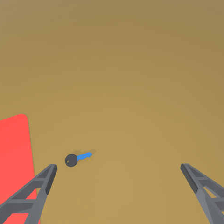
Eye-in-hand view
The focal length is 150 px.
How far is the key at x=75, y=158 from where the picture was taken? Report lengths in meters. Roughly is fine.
0.21 m.

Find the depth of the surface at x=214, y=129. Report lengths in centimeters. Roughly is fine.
23 cm.

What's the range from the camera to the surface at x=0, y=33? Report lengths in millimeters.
346 mm.

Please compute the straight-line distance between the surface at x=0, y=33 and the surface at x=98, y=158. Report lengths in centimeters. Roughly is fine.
39 cm.

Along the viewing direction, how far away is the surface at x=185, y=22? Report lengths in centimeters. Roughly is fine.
33 cm.

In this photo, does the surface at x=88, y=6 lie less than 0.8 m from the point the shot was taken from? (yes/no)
Yes.

